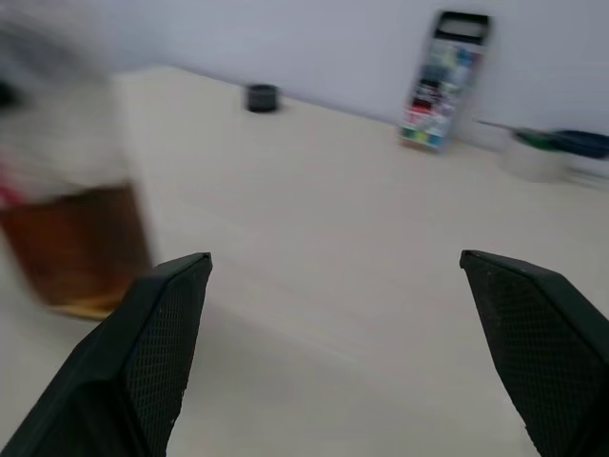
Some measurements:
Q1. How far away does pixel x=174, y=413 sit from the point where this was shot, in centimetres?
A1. Approx. 7cm

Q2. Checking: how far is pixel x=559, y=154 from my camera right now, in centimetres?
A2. Approx. 47cm

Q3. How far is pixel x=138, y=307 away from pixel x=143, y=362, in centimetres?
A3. Approx. 1cm

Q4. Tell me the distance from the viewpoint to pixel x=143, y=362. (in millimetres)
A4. Approx. 62mm

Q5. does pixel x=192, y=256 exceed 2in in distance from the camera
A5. Yes

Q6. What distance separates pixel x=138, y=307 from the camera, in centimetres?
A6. Approx. 7cm

